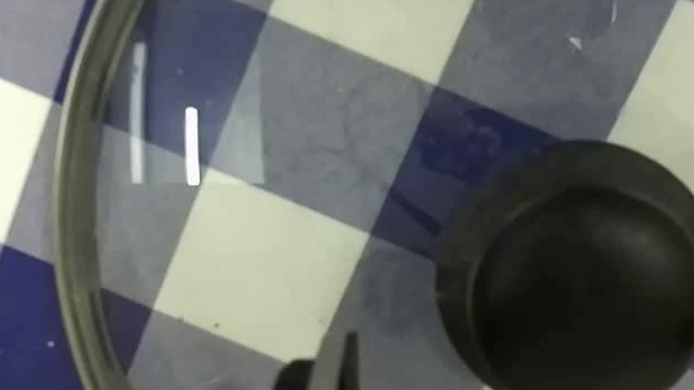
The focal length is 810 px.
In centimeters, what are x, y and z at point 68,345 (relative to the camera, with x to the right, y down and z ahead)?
(-7.5, 4.1, 22.4)

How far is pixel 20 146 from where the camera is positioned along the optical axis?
0.22 metres

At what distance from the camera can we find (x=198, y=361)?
220mm

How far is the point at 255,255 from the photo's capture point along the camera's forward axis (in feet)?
0.70

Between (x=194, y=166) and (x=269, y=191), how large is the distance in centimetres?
2.0

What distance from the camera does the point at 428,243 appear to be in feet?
0.68

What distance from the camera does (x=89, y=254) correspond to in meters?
0.22

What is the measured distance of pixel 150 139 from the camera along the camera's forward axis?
0.21 m

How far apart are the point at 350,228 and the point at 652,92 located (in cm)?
8.2

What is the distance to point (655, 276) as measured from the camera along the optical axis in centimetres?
14.7

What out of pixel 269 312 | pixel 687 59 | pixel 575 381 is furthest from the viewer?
pixel 269 312

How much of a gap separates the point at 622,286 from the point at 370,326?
0.08m

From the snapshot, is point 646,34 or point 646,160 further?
point 646,34

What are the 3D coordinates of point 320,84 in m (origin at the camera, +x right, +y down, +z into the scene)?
(-0.006, -0.027, 0.207)

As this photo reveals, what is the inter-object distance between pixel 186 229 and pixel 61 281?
0.116ft

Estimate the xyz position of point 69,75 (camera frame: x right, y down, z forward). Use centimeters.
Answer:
(-6.9, -2.9, 21.6)

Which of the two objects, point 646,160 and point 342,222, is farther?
point 342,222

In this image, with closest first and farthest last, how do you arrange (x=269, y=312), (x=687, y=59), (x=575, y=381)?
(x=575, y=381), (x=687, y=59), (x=269, y=312)

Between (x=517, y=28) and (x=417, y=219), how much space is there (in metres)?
0.05

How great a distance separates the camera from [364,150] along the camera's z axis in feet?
0.68

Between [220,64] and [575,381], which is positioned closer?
[575,381]

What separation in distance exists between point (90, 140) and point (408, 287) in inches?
3.50

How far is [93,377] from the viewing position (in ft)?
0.72
